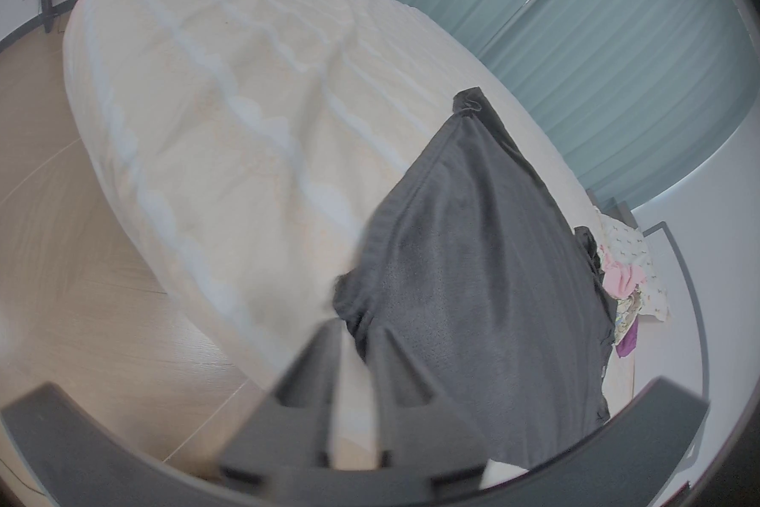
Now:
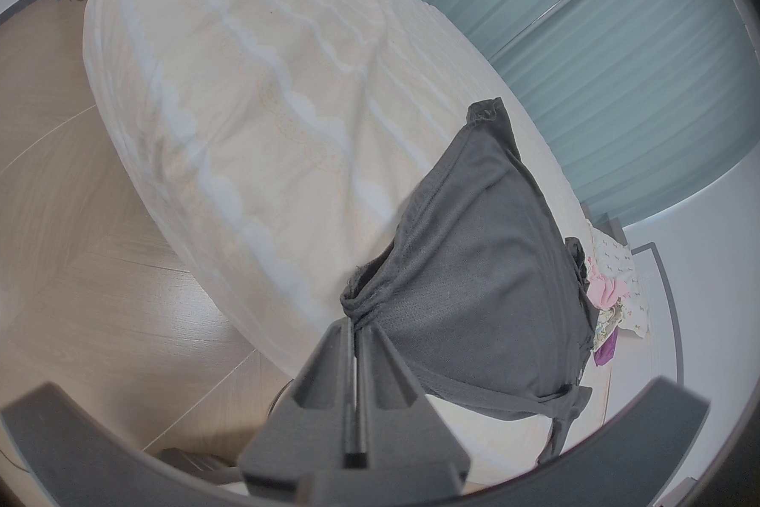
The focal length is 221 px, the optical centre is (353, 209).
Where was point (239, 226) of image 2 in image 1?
[175, 245]
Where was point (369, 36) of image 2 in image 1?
[335, 35]
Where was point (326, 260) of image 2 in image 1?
[266, 278]
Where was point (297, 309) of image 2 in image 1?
[241, 336]
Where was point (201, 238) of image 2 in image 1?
[153, 259]
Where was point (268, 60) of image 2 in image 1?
[214, 68]
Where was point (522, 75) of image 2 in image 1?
[512, 67]
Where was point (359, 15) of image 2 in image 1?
[326, 16]
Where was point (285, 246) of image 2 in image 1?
[219, 264]
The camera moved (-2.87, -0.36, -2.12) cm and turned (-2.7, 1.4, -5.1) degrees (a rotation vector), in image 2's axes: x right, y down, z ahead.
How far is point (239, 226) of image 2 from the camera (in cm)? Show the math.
In image 1: (175, 245)
Lens distortion: too large to triangulate
Estimated depth ≈ 10.6 cm
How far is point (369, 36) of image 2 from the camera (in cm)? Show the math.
In image 1: (335, 35)
Lens distortion: too large to triangulate
Estimated depth ≈ 23.9 cm
